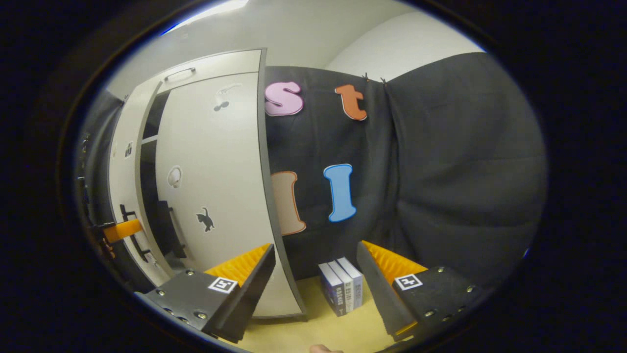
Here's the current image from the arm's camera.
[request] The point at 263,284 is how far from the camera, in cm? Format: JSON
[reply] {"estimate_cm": 9.5}
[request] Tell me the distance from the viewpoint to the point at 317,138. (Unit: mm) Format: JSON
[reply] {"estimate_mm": 655}
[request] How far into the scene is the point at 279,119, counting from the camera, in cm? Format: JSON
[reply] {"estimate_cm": 60.1}
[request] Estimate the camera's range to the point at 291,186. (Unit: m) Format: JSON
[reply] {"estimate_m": 0.627}
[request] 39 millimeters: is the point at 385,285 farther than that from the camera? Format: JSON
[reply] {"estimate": true}
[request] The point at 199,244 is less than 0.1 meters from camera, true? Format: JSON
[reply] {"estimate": false}
